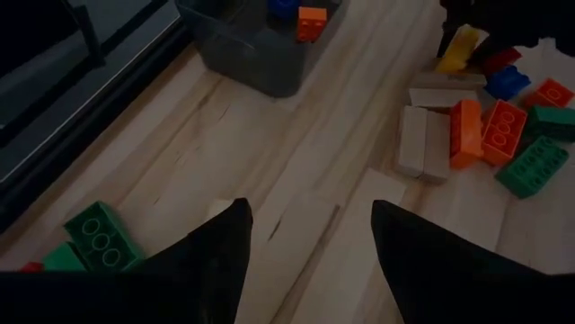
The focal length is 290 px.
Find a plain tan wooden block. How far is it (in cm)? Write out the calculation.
Position in the image: (410, 154)
Edges: (398, 140), (425, 142)
Span in pixels = √((425 - 398)² + (142 - 140)²) = 27 px
Actual span ≈ 2.7 cm
Distance from the camera = focal length · actual span / span in pixels = 290 · 2.7 / 27 = 29.0 cm
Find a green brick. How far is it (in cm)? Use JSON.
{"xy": [524, 175], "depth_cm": 27.6}
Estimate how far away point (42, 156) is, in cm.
26.7
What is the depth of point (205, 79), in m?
0.330
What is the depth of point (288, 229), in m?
0.264
